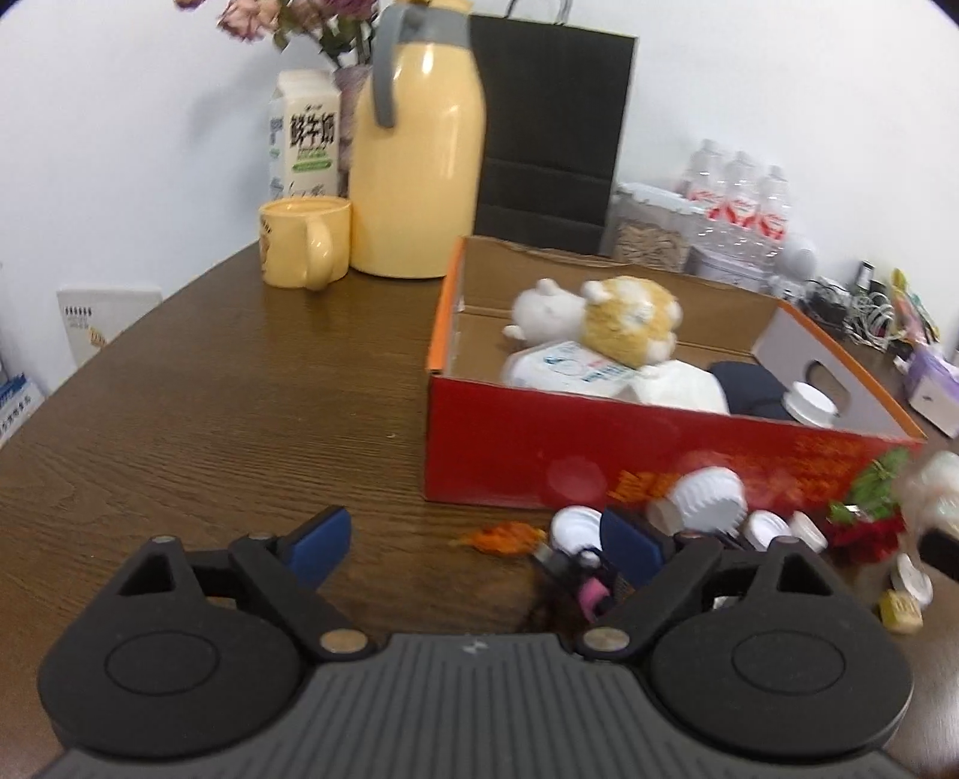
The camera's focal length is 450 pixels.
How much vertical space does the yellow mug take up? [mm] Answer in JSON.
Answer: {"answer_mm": 76}
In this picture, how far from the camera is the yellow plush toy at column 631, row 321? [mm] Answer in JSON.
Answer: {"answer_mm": 234}
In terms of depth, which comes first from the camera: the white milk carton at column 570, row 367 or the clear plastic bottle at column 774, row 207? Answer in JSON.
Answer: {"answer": "white milk carton"}
